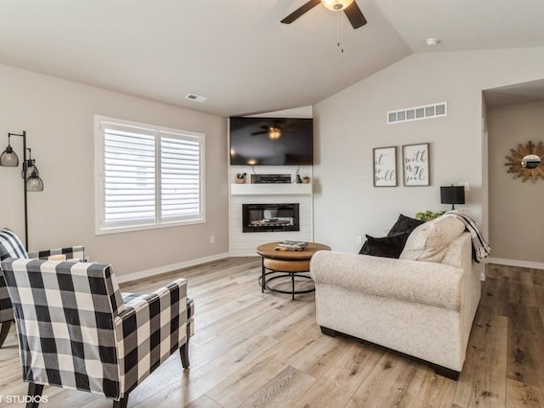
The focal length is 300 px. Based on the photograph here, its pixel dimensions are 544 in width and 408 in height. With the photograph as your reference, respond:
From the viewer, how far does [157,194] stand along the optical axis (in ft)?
14.8

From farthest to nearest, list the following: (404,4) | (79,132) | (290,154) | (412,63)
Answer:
(290,154) → (412,63) → (79,132) → (404,4)

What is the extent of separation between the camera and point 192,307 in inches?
82.4

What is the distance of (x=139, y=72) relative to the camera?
11.7 feet

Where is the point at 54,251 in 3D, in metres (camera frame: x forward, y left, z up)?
(2.94, 2.14, -0.47)

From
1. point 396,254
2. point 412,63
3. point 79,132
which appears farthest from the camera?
point 412,63

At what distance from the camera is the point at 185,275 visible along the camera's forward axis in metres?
4.41

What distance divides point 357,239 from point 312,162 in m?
1.61

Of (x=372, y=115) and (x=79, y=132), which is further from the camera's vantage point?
(x=372, y=115)

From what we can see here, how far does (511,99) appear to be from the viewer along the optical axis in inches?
172

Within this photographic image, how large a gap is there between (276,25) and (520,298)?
4.08 meters

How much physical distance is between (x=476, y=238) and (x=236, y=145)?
395 centimetres

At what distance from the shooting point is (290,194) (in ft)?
18.1

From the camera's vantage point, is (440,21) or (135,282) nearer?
(440,21)

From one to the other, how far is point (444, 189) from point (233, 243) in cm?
357

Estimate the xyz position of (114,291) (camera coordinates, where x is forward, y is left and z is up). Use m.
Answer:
(1.44, 0.76, -0.42)

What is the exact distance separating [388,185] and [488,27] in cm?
224

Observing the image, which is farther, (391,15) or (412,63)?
(412,63)

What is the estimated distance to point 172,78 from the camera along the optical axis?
381 cm

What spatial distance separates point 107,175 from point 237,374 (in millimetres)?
3116

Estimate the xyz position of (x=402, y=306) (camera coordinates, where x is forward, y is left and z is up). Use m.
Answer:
(2.08, -0.92, -0.72)

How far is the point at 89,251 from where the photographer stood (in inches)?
150

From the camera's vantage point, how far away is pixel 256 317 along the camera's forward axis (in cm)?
293
